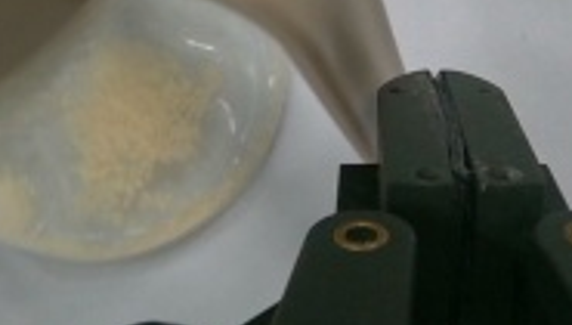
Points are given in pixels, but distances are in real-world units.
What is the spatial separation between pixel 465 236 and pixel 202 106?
0.10m

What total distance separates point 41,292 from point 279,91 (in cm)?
7.1

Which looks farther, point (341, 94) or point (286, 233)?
point (286, 233)

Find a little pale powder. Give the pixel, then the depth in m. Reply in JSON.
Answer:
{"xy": [122, 128], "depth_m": 0.169}

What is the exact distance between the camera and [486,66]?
0.15 meters

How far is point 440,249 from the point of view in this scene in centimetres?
7.4

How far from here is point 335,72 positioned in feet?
0.28

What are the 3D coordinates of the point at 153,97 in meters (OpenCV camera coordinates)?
(-0.032, -0.016, 0.169)

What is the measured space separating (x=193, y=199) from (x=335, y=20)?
8.5 cm

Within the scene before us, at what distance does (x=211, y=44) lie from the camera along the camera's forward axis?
170 mm

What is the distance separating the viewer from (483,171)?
0.241 ft

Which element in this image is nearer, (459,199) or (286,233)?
(459,199)

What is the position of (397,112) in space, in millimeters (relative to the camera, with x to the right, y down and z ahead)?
(15, -6, 87)

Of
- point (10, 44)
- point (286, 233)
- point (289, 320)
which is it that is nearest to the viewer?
point (289, 320)

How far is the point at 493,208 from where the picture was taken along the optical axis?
7.1cm

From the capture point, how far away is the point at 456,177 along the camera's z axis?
0.244ft

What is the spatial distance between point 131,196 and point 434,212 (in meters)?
0.10

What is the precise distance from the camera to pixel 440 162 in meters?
0.08
